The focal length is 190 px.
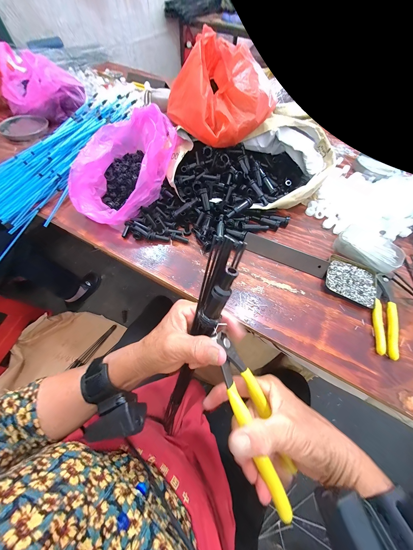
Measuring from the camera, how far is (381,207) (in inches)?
18.69

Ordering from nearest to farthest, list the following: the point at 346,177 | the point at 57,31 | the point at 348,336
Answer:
the point at 348,336 < the point at 346,177 < the point at 57,31

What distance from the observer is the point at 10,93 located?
0.646m

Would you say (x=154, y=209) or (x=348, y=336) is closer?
(x=348, y=336)

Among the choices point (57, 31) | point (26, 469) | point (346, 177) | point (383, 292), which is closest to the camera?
point (26, 469)

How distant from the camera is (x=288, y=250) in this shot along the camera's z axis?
0.400 m

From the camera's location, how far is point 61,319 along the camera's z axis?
954 mm

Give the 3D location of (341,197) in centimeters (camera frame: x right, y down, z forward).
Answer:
(34.2, -19.7, 48.1)

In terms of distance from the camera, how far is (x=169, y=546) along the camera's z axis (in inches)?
6.93

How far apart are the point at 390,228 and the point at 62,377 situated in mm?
692

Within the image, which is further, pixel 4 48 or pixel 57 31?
pixel 57 31

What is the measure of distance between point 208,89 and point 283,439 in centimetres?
52.8

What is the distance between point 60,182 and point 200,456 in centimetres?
68.7

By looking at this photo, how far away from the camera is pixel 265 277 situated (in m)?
0.387

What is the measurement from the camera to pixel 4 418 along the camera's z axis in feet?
0.690

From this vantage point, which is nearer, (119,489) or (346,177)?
(119,489)

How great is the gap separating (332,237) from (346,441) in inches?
15.65

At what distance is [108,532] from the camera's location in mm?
168

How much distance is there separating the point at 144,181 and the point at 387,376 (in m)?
0.546

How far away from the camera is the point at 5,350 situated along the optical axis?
0.839 m

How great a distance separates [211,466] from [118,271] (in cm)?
110.3

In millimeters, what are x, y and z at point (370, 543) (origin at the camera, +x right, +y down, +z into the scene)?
(115, 189, 133)

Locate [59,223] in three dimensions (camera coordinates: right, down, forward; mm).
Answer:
(-339, -117, 435)
